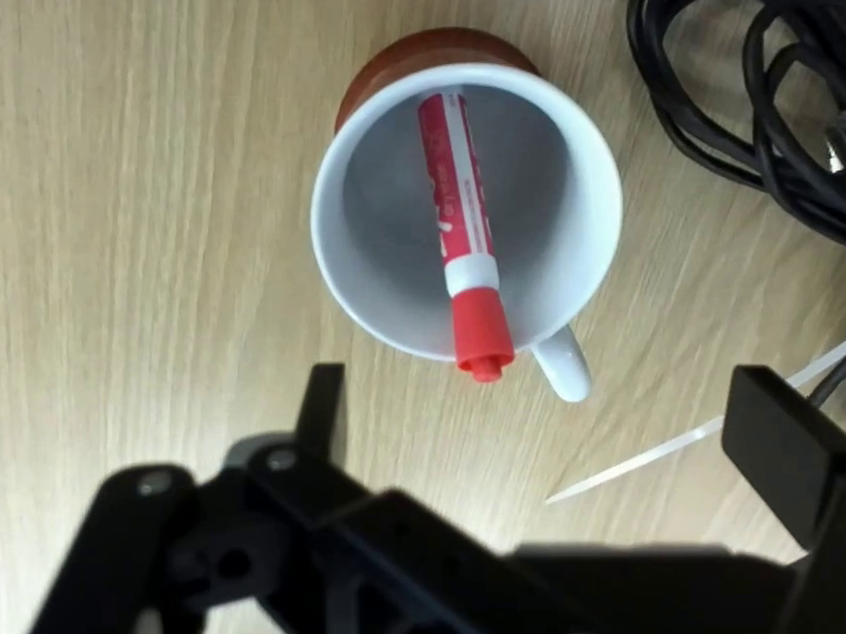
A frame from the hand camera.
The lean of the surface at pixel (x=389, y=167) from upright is 60°.
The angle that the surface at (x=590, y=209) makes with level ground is 83°.
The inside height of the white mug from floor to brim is 0.085 meters.
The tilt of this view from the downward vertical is 28°.
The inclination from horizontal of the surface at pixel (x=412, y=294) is 83°.
